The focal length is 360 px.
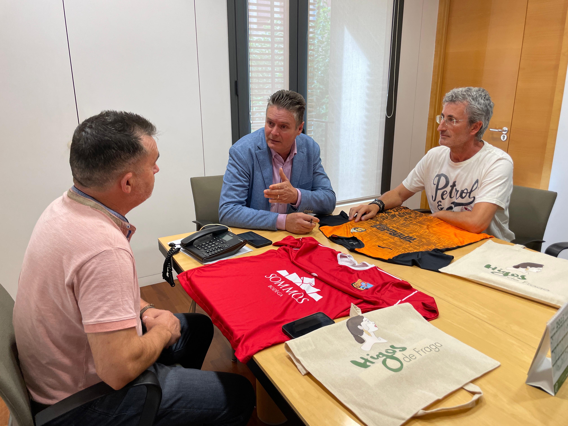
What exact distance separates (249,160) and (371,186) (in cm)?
245

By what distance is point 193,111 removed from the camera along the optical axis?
2.98 m

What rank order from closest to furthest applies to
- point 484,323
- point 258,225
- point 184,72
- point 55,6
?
point 484,323 < point 258,225 < point 55,6 < point 184,72

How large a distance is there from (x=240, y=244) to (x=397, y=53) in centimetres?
326

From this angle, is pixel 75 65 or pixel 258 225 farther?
pixel 75 65

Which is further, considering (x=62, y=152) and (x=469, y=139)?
(x=62, y=152)

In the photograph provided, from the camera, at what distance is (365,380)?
0.83 metres

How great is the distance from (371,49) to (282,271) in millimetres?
3180

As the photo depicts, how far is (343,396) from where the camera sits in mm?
797

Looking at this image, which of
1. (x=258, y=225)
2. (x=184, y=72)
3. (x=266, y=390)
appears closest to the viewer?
(x=266, y=390)

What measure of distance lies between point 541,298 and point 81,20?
3.03 metres

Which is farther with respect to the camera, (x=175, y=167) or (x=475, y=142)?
(x=175, y=167)

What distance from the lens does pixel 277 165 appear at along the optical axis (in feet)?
7.29

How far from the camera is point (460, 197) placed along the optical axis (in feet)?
7.18

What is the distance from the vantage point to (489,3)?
350 centimetres

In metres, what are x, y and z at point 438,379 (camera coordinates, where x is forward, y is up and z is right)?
(0.85, -0.39, 0.36)

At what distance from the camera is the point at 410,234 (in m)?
1.83

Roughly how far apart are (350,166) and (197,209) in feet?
6.86

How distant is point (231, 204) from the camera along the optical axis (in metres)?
2.01

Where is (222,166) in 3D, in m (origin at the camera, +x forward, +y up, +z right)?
(3.23, 0.41, -0.54)

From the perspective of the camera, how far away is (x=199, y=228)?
7.80 ft

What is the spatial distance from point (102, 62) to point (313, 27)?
1.86 m

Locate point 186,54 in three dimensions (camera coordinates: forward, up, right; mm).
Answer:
(2861, 1246, -762)
